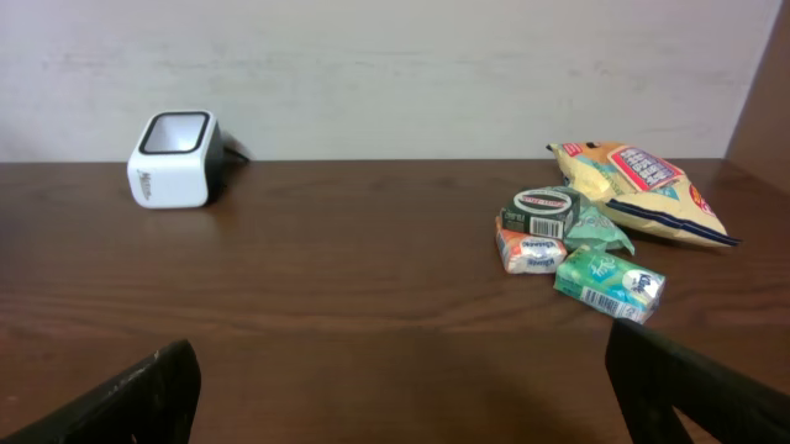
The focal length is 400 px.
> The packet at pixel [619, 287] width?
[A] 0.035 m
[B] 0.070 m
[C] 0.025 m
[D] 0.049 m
D
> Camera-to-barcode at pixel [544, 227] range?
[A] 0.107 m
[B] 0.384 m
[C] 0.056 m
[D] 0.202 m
B
